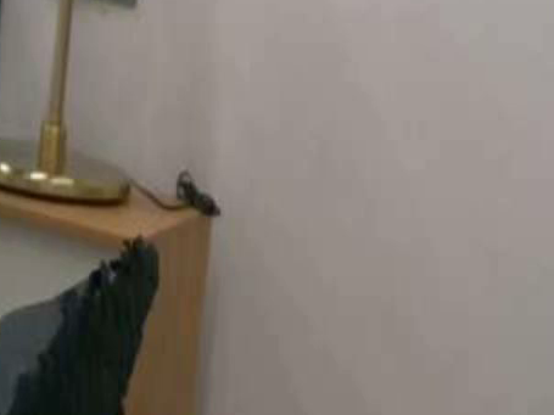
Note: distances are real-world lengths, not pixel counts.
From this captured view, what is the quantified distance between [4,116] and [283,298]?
609mm

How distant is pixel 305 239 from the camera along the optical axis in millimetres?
1136

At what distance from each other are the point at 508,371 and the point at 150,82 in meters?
0.794

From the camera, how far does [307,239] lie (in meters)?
1.135

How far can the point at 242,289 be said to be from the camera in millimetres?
1164

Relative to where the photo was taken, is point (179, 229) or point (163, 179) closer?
point (179, 229)

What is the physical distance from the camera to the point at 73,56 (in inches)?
47.61

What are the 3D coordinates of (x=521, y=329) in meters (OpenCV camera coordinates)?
(0.460, 0.171, 1.055)

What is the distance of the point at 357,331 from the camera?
112.2 cm

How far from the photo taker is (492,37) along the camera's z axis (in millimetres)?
1049

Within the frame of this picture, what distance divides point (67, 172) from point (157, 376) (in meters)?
0.259

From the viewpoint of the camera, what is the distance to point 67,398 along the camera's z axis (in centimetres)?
9.0

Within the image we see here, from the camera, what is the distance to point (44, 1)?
1.220m

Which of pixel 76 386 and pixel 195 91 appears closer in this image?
pixel 76 386

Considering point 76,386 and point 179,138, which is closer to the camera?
point 76,386

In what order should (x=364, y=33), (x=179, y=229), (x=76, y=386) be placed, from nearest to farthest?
(x=76, y=386) → (x=179, y=229) → (x=364, y=33)

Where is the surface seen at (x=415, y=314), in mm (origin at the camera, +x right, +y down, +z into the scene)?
(266, 154, 1097)

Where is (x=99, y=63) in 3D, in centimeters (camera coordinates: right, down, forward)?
(-32.9, -20.1, 120.1)

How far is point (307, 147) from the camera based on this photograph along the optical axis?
112.8 cm

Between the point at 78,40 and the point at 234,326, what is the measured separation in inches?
19.85

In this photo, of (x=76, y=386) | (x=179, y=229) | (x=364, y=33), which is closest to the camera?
(x=76, y=386)

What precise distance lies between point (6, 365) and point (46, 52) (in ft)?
4.027

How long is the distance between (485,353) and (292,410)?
0.382 m
